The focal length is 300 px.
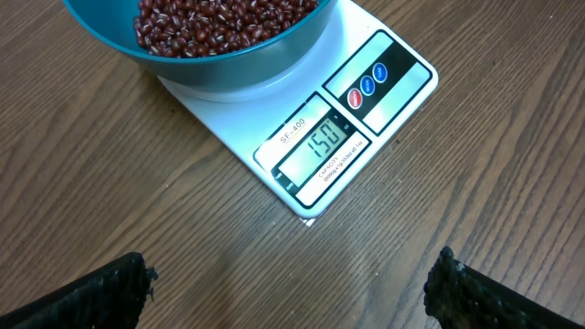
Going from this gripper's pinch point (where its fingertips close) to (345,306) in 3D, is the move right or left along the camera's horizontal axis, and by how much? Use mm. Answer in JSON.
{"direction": "right", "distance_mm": 37}

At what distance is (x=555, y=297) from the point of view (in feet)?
0.642

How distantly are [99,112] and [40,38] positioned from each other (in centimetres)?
10.2

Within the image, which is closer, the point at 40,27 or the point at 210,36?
the point at 210,36

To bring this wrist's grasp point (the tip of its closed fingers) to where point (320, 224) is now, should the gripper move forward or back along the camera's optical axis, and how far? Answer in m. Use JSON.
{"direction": "forward", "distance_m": 0.120}

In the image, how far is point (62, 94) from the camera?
0.253 meters

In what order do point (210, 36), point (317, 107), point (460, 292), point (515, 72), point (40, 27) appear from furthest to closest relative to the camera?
point (40, 27)
point (515, 72)
point (317, 107)
point (210, 36)
point (460, 292)

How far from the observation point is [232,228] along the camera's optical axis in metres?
0.218

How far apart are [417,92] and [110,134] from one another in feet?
0.806

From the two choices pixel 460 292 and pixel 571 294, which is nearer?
pixel 460 292

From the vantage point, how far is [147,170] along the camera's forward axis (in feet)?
0.762

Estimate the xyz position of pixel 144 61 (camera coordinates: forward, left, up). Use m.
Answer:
(0.147, 0.074, 0.052)

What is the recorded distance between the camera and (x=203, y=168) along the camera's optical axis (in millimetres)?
230

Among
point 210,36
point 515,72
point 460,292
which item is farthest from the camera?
point 515,72

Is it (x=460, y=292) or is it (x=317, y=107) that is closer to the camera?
(x=460, y=292)

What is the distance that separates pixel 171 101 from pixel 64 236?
0.131m

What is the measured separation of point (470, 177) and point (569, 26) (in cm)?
16.2

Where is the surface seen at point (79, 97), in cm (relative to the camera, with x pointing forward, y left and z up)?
(25.2, 18.3, 5.9)

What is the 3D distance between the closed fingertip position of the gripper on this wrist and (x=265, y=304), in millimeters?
126

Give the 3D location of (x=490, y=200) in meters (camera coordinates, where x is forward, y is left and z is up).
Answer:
(0.213, -0.143, -0.025)

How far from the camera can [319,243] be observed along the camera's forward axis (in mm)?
212

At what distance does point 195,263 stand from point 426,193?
17.6 cm

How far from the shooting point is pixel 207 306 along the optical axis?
8.07 inches

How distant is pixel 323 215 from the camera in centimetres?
21.7

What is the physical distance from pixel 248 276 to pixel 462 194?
6.54 inches

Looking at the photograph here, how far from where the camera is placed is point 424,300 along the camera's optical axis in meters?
0.204

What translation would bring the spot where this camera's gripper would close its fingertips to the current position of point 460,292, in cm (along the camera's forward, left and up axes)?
(-1.4, -4.7, -0.2)
